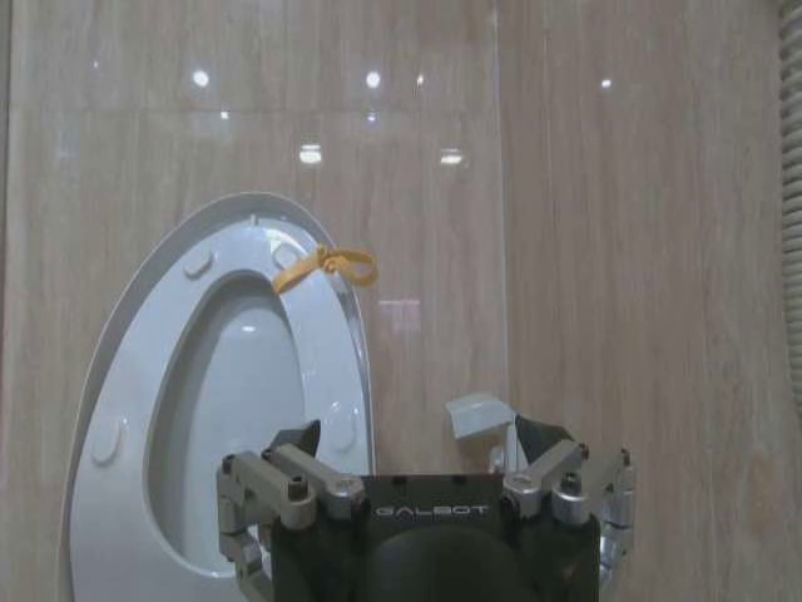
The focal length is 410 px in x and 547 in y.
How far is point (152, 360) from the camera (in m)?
0.57
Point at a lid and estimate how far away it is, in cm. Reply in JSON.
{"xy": [213, 400], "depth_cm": 59.1}
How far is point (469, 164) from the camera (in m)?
0.96
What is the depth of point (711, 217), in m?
0.36
